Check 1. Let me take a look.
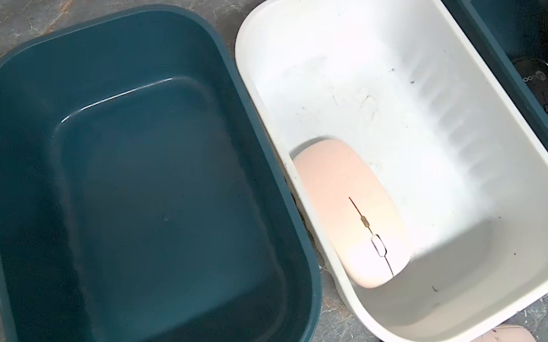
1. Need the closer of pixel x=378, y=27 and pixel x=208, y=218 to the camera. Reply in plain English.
Of the two, pixel x=378, y=27 and pixel x=208, y=218, the one nearest the camera is pixel x=208, y=218.
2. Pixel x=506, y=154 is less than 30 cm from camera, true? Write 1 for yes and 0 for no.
1
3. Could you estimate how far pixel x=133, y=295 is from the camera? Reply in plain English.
From the lens, pixel x=133, y=295 is about 24.4 cm away.
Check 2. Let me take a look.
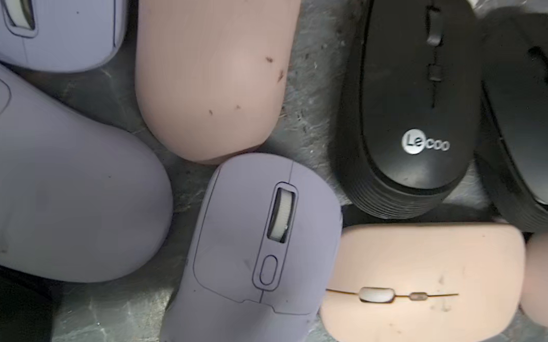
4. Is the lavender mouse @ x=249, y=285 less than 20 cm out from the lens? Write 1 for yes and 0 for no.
1
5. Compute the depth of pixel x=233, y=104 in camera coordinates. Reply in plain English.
The range from the camera to pixel x=233, y=104 is 12.6 cm.
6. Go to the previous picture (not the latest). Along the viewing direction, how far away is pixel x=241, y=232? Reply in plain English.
The camera sees pixel x=241, y=232 at a depth of 26.0 cm.
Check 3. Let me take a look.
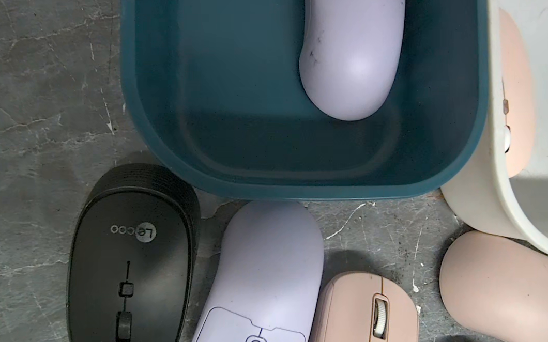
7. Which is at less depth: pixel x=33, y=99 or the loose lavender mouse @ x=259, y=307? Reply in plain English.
In the depth comparison of pixel x=33, y=99 and the loose lavender mouse @ x=259, y=307, the closer one is the loose lavender mouse @ x=259, y=307.
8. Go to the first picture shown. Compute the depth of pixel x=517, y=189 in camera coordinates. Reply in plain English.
The distance between the lens and pixel x=517, y=189 is 24.3 cm.
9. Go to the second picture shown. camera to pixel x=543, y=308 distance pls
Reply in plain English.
From the lens, pixel x=543, y=308 is about 17.3 cm away.
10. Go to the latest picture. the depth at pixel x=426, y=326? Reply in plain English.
Seen from the camera, pixel x=426, y=326 lies at a depth of 21.4 cm.
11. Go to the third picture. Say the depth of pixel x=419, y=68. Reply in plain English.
The distance between the lens and pixel x=419, y=68 is 20.4 cm.
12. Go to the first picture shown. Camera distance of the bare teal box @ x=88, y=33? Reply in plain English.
Along the camera's viewing axis, the bare teal box @ x=88, y=33 is 25.1 cm out.
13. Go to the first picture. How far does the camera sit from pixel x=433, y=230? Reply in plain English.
Pixel x=433, y=230 appears at a camera distance of 26.7 cm.
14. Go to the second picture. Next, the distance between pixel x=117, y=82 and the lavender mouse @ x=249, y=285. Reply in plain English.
The lavender mouse @ x=249, y=285 lies at a distance from pixel x=117, y=82 of about 9.3 cm.
